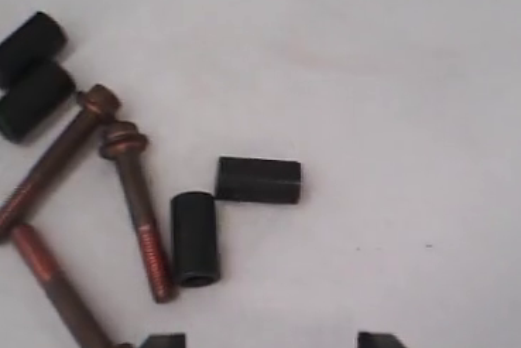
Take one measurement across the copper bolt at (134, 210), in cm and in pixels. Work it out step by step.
Real span ≈ 6.1 cm
Opposite edges: (119, 123), (146, 276)
Span in the image = √((146 − 119)² + (276 − 123)²) = 155 px
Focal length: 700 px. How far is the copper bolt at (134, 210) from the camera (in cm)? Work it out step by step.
Depth = focal length × real span ÷ span in the image = 700 × 6.1 ÷ 155 = 27.5 cm
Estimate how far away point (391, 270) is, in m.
0.28
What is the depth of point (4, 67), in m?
0.28
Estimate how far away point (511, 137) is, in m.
0.31
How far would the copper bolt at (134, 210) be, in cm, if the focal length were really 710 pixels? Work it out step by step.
Depth = focal length × real span ÷ span in the image = 710 × 6.1 ÷ 155 = 27.9 cm
